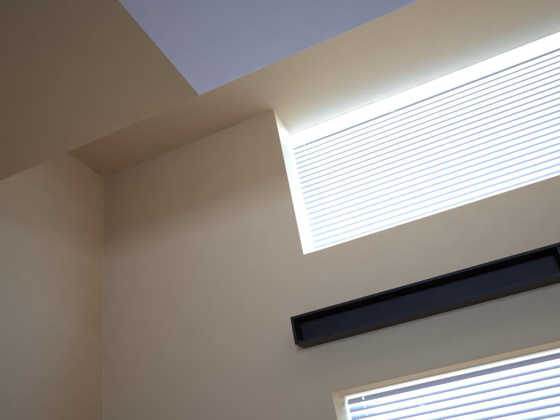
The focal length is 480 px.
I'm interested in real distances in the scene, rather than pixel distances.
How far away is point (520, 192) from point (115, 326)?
372 centimetres

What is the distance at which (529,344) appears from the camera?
327 cm

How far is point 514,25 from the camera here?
14.5 feet

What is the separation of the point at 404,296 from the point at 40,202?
10.8ft

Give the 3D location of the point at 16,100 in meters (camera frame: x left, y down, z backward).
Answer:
(1.50, -0.69, -2.76)

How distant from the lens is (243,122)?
4982mm

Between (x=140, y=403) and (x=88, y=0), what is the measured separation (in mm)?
3251

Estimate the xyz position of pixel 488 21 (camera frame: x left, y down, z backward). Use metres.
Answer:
(-1.86, -1.79, -4.32)

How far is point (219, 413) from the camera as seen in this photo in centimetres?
390

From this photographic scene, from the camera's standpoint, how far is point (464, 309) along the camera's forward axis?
3.51 metres

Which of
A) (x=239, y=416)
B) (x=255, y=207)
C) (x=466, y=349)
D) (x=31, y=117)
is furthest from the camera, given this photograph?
(x=255, y=207)

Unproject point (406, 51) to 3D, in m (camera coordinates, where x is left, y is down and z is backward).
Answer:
(-1.17, -1.58, -4.48)

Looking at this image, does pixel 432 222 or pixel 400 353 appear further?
pixel 432 222

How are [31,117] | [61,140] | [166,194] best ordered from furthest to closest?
1. [166,194]
2. [61,140]
3. [31,117]

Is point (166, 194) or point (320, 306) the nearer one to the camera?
point (320, 306)

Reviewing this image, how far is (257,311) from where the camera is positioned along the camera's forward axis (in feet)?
13.5

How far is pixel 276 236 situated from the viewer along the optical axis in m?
4.32

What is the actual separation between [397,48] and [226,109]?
1.71 meters

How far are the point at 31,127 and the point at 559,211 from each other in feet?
11.9

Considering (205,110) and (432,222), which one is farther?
(205,110)

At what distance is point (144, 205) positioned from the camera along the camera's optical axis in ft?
16.6

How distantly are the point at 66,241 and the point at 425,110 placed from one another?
11.9ft

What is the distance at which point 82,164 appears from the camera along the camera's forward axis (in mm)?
5148
